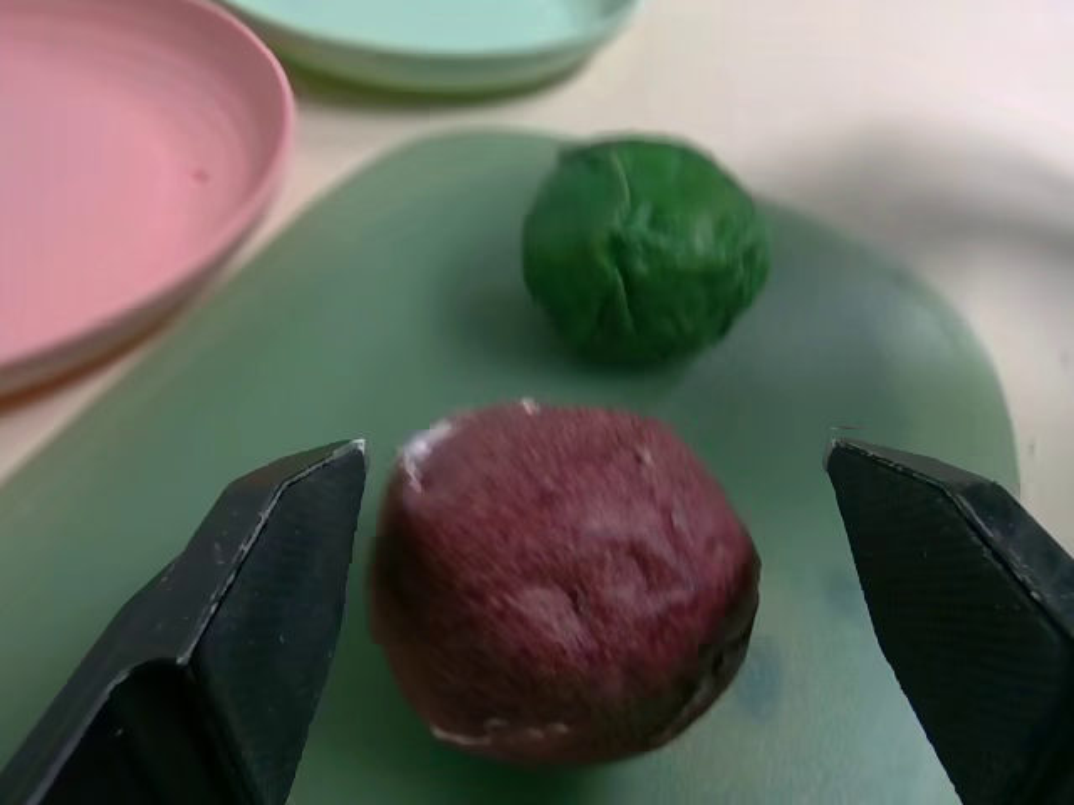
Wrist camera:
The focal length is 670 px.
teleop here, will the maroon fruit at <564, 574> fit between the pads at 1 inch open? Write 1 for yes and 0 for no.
0
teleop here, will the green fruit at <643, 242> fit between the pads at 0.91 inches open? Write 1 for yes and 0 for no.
0
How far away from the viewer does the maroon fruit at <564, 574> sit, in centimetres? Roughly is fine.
About 8 centimetres
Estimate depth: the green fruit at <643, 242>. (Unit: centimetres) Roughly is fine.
About 14 centimetres
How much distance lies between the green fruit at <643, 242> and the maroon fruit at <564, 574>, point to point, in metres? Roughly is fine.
About 0.08 metres
